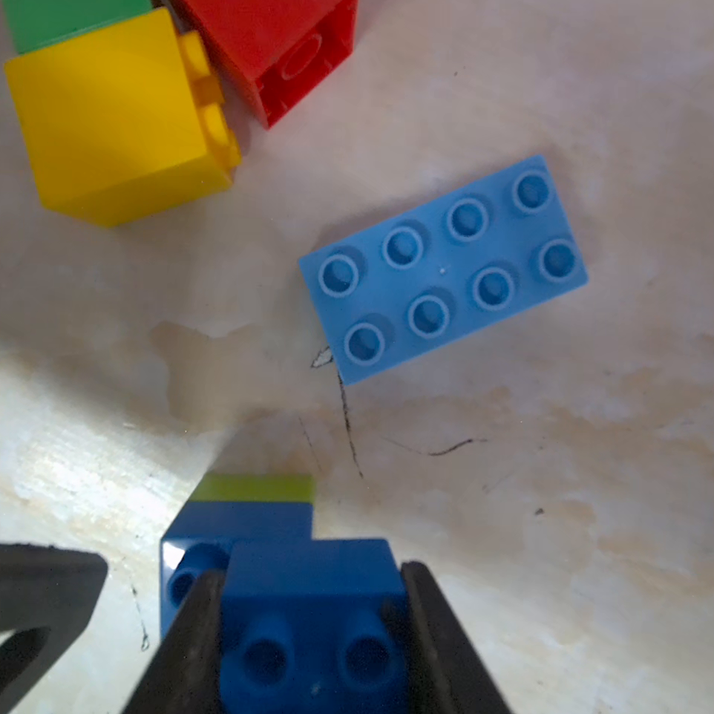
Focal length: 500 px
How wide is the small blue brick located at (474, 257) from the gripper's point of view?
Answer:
I'd say 31 millimetres.
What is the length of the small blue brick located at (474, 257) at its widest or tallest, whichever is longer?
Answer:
Maybe 63 millimetres.
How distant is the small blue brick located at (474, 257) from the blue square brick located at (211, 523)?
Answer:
About 84 millimetres.
